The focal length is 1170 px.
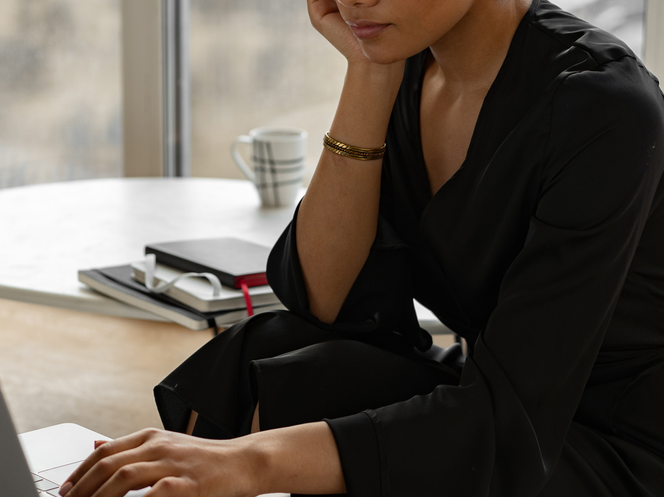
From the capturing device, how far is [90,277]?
4.64 ft

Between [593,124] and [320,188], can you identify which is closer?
[593,124]

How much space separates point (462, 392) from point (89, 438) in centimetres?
31

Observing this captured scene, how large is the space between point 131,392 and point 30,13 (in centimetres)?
110

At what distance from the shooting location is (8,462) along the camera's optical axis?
676mm

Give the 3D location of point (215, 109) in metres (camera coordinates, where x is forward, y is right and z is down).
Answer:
(2.54, -0.25, -0.30)

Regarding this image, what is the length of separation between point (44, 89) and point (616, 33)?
1346 millimetres

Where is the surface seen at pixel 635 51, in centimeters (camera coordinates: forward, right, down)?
(209, 53, -35)

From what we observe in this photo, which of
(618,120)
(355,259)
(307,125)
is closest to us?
(618,120)

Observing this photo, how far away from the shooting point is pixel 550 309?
37.8 inches

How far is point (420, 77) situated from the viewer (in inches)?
51.1

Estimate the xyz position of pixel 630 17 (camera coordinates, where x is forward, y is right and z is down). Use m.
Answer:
(2.05, 0.51, -0.40)

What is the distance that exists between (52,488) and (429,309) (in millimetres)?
583

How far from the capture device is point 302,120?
7.97 ft

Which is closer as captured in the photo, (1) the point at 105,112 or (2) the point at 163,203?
(2) the point at 163,203

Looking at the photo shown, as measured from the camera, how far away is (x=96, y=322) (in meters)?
2.53

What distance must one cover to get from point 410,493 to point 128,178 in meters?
1.50

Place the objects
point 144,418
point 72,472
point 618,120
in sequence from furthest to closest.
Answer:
point 144,418 > point 618,120 > point 72,472

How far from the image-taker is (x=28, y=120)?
2.76 m

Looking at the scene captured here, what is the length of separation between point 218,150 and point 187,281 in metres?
1.22

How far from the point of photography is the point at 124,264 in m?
1.49

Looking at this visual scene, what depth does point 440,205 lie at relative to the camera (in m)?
1.16
